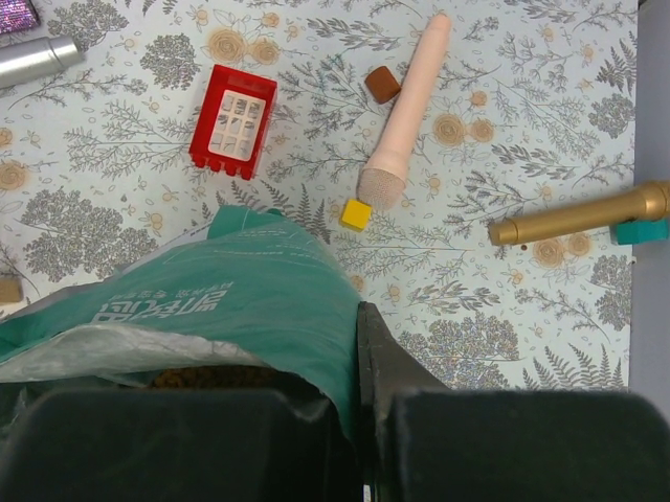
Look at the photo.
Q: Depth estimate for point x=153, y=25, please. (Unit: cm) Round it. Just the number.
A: 49
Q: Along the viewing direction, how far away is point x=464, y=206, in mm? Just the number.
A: 508
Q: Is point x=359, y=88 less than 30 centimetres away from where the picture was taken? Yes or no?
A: no
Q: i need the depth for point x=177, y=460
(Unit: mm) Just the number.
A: 31
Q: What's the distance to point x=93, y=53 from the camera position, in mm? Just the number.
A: 478
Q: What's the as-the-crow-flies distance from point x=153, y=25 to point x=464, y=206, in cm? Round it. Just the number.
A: 39
